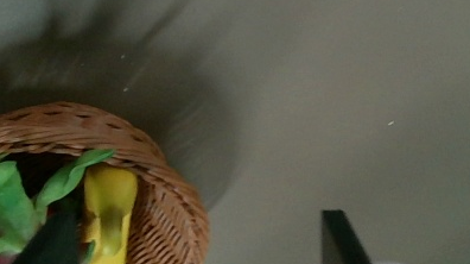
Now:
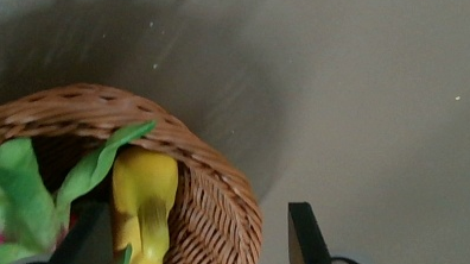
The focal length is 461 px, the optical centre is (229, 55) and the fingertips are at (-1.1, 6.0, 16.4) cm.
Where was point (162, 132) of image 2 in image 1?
[123, 153]
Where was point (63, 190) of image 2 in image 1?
[41, 196]
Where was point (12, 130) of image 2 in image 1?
[2, 147]
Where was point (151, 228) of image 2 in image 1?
[108, 231]
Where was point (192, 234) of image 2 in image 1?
[154, 228]
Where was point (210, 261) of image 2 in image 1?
[167, 251]
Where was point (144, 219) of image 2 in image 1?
[103, 223]
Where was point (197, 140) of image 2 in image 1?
[153, 159]
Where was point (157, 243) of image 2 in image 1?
[112, 243]
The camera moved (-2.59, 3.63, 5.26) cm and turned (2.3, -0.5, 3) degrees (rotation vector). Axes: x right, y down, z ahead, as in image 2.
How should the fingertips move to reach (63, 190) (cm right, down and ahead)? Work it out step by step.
Match in image 1: (41, 196)
Lens distortion: small
With the camera's turn undone = (41, 196) rotated by (-2.3, 0.5, -3) degrees = (51, 226)
Parallax in y = 226 - 190 = 36 px
Pixels from centre = 226 - 55 = 171 px
Depth = (focal length * move down - pixels from centre * move ahead) / parallax = (461 * 3.63 - 171 * 5.26) / 36 = (1673.43 - 899.46) / 36 = 773.97 / 36 = 21.5 cm
Right of the camera = (x - centre x) * depth / focal length = (63 - 229) * 21.5 / 461 = -7.7 cm
Down from the camera = (y - centre y) * depth / focal length = (190 - 55) * 21.5 / 461 = 6.3 cm
From the fingertips = (right, down, depth) - fingertips = (-7.7, 6.3, 21.5) - (-1.1, 6.0, 16.4) = (-6.6, 0.3, 5.1) cm
Is that point where the fingertips would close? no
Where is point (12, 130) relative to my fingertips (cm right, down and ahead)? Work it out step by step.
Match in image 1: (2, 147)
Lens distortion: small
With the camera's turn undone = (2, 147) rotated by (-2.3, 0.5, -3) degrees = (11, 178)
Parallax in y = 178 - 130 = 48 px
Pixels from centre = 178 - 55 = 123 px
Depth = (focal length * move down - pixels from centre * move ahead) / parallax = (461 * 3.63 - 123 * 5.26) / 48 = (1673.43 - 646.98) / 48 = 1026.45 / 48 = 21.4 cm
Right of the camera = (x - centre x) * depth / focal length = (12 - 229) * 21.4 / 461 = -10.1 cm
Down from the camera = (y - centre y) * depth / focal length = (130 - 55) * 21.4 / 461 = 3.5 cm
From the fingertips = (right, down, depth) - fingertips = (-10.1, 3.5, 21.4) - (-1.1, 6.0, 16.4) = (-9.0, -2.5, 5.0) cm
Is that point where the fingertips would close? no
